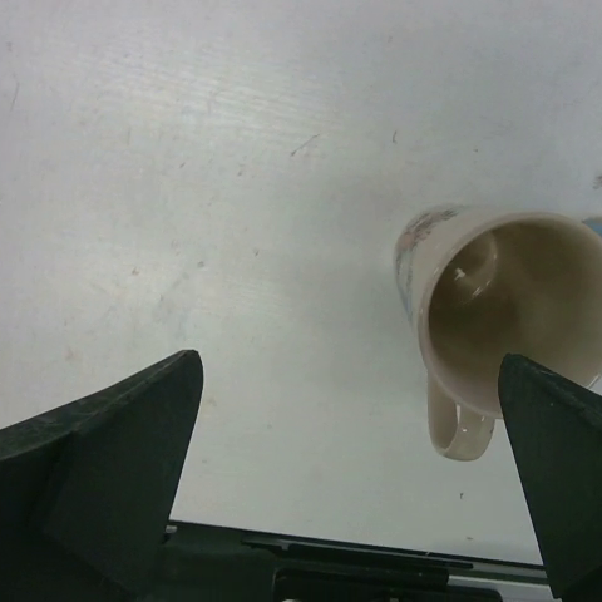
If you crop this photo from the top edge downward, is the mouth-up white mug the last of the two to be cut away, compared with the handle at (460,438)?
No.
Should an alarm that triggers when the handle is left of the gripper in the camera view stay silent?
Yes.
